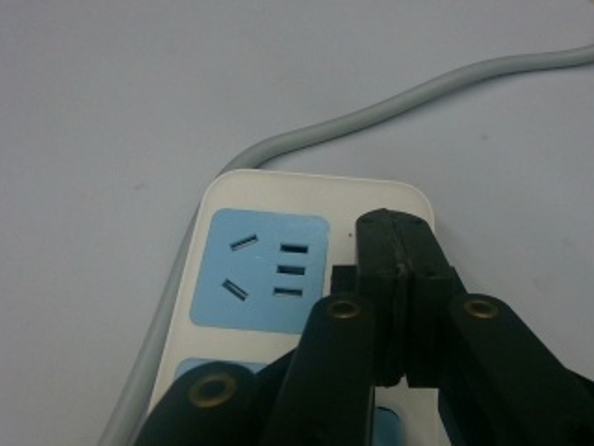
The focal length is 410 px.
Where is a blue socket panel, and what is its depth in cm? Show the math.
Position in the image: (262, 270)
Edges: (200, 265), (322, 277)
Span in pixels = sqrt((322 - 200)^2 + (277 - 265)^2) = 123 px
Physical span ≈ 3.3 cm
Depth = focal length * physical span / span in pixels = 410 * 3.3 / 123 = 11.0 cm
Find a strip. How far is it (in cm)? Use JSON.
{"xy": [312, 196], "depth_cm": 11.8}
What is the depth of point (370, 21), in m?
0.188
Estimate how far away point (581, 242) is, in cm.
14.8
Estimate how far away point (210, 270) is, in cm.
10.8
